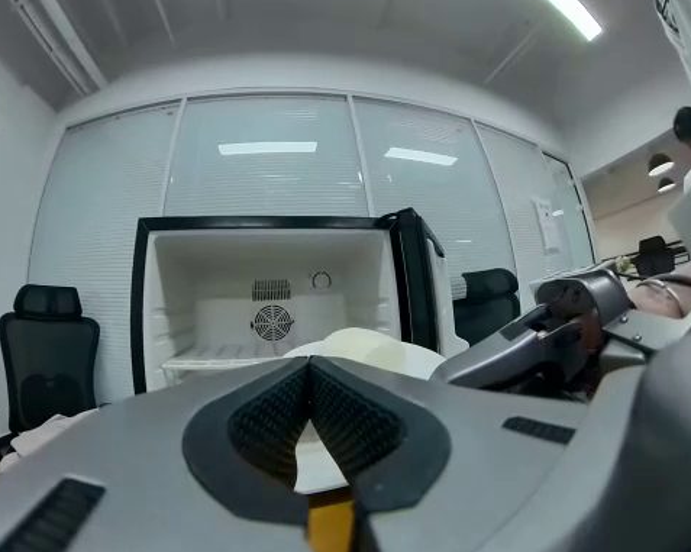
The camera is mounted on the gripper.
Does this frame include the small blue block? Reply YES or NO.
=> NO
The surface at (413, 109) is less than 220 centimeters from camera, true? Reply YES or NO.
=> YES
Checking: how far is the fridge at (265, 304) from my camera right now? (Use "unknown" if it's out of view.)
=> about 45.7 centimeters
